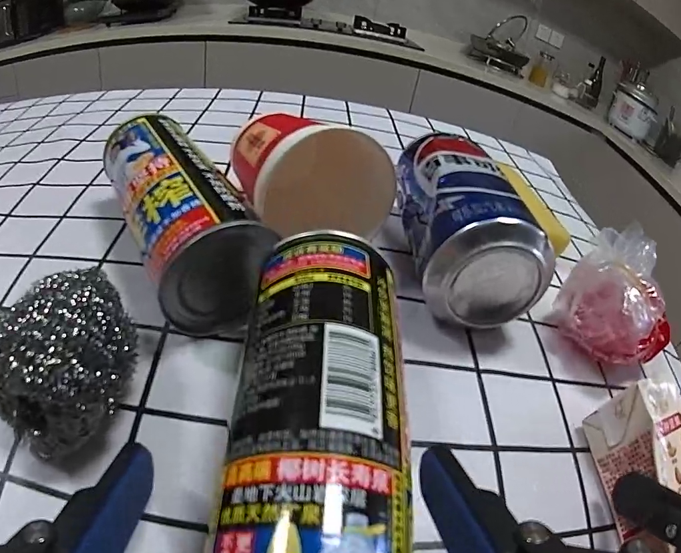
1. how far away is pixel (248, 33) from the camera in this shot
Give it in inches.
50.1 inches
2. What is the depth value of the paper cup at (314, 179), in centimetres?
18.2 centimetres
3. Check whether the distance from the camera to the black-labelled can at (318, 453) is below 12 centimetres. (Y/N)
Y
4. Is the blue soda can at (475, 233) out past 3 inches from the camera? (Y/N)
Y
